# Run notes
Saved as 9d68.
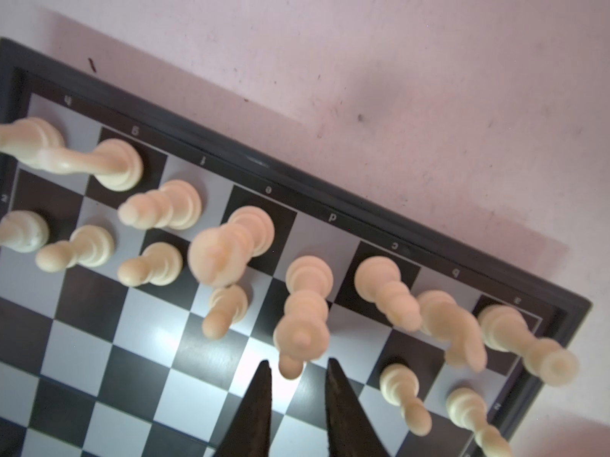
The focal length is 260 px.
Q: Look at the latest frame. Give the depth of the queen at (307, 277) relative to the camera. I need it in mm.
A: 95 mm
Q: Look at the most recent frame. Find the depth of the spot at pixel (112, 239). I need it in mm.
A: 102 mm
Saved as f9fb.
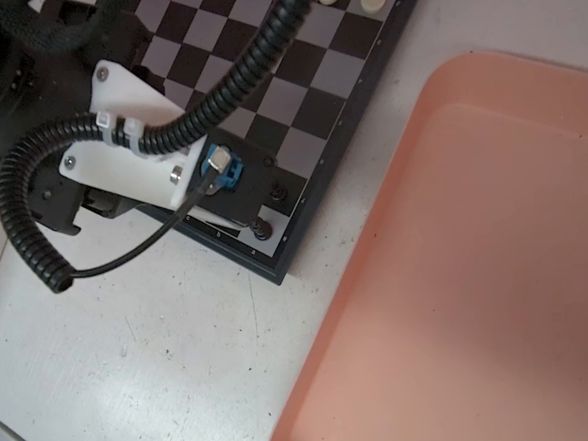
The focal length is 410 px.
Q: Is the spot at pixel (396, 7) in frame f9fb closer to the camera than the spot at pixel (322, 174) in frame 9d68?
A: No
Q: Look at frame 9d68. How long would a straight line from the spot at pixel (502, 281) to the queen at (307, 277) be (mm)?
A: 80 mm
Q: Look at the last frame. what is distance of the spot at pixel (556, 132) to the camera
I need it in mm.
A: 296 mm
